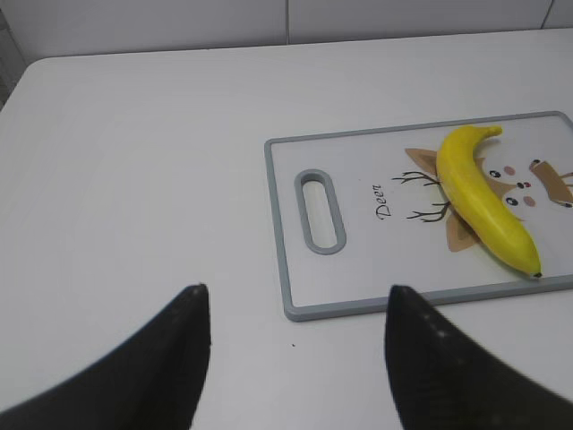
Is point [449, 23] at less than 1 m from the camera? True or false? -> True.
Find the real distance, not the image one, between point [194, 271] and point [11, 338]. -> Roughly 0.154 m.
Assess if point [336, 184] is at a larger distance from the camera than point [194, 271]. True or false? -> True.
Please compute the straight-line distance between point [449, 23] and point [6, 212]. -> Roughly 0.641 m.
